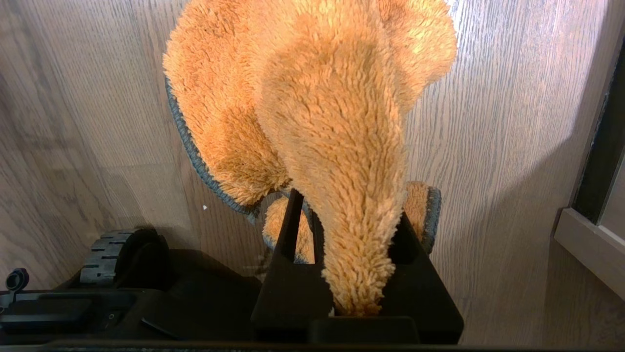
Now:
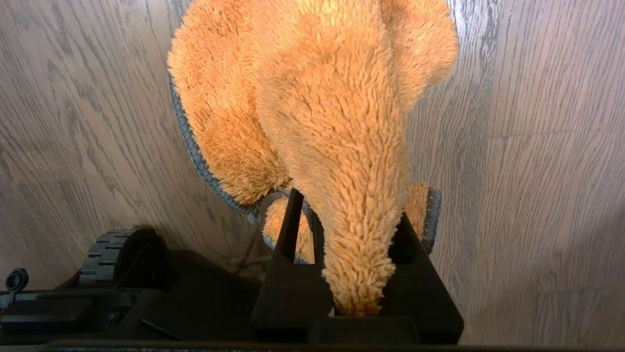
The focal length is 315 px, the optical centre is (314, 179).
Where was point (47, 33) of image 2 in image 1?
out of view
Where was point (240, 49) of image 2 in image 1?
moved
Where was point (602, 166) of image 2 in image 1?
[445, 182]
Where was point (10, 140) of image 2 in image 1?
out of view
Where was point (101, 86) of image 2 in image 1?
out of view
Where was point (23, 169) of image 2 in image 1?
out of view
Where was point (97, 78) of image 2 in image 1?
out of view
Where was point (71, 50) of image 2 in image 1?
out of view
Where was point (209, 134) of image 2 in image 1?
moved
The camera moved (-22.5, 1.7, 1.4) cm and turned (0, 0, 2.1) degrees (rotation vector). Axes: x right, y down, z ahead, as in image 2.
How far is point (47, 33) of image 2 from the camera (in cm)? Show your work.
In image 1: out of view, so can't triangulate
Depth ≈ 41.6 cm
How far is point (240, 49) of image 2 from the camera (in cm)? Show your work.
In image 1: it moved, so can't triangulate
Depth ≈ 10.7 cm
